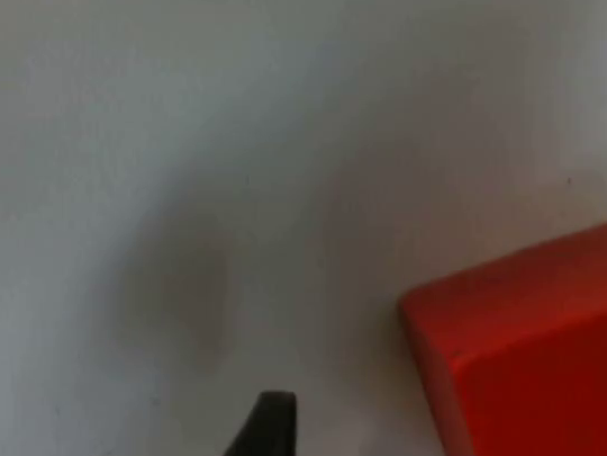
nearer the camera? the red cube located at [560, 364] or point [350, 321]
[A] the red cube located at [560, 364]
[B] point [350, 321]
[A]
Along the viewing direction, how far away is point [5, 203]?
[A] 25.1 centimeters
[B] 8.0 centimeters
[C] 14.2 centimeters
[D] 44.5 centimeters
[C]
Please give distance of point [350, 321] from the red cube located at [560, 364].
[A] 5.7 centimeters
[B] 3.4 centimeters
[A]
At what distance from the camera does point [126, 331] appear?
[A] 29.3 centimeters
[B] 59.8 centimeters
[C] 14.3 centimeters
[C]
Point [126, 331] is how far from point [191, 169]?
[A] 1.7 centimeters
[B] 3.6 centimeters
[B]
